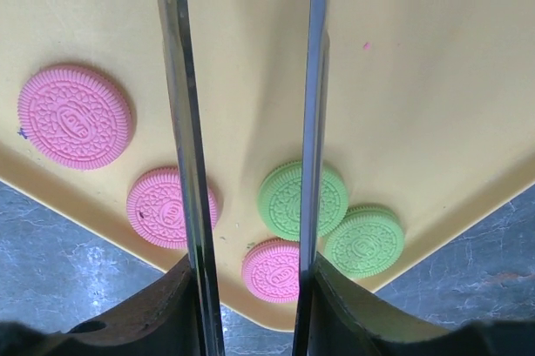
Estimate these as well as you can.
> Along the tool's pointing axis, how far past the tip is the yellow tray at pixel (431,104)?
6.1 cm
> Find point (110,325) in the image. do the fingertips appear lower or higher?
Higher
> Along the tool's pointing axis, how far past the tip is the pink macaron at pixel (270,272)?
2.6 cm
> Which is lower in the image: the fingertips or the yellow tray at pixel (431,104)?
The fingertips
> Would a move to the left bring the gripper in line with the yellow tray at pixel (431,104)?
No
